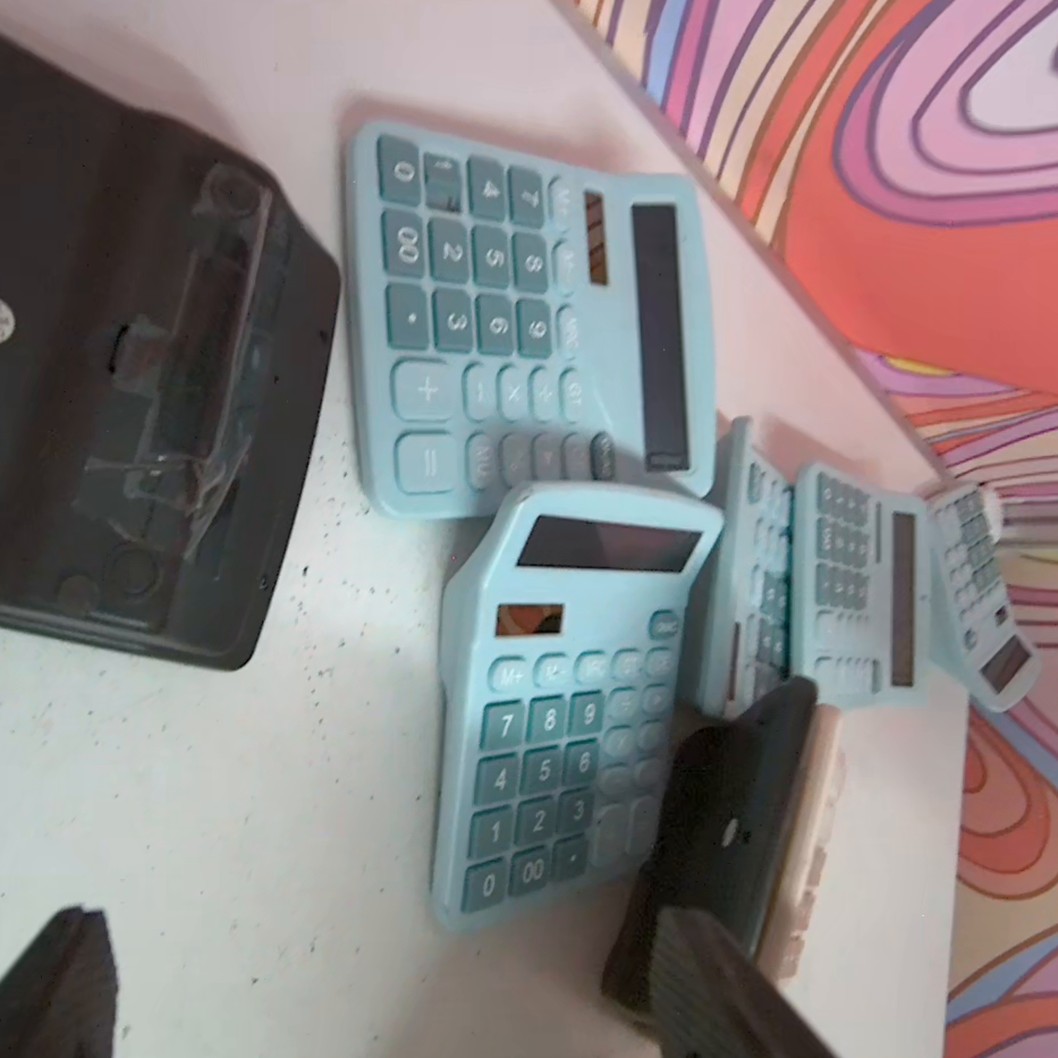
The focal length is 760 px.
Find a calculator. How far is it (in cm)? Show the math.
Location: (567, 598)
Endpoints: (508, 914), (599, 483)
Span in the image = √((599 − 508)² + (914 − 483)²) = 441 px
Physical span ≈ 14.2 cm
Depth = focal length × physical span / span in the image = 760 × 14.2 / 441 = 24.5 cm
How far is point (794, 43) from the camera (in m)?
0.346
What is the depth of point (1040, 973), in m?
0.587
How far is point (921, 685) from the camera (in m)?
0.464
